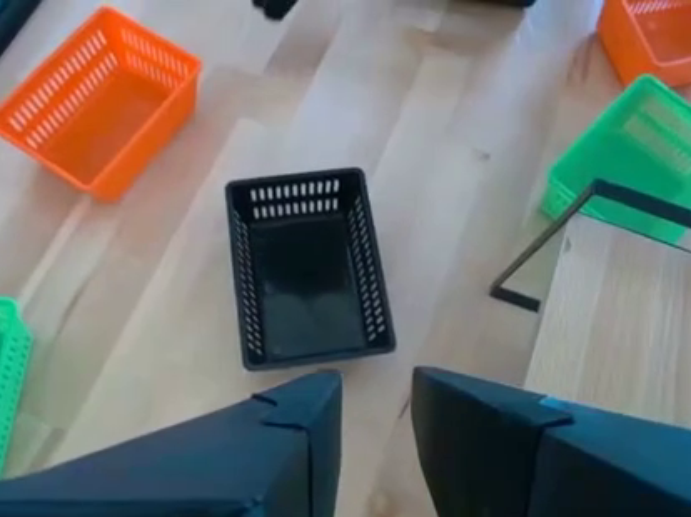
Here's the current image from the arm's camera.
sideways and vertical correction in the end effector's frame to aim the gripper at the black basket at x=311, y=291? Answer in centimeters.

2.0 cm left; 9.5 cm down.

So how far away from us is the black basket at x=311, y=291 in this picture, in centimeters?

Roughly 47.3 cm.

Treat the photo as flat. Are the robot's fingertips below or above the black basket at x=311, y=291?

Below.

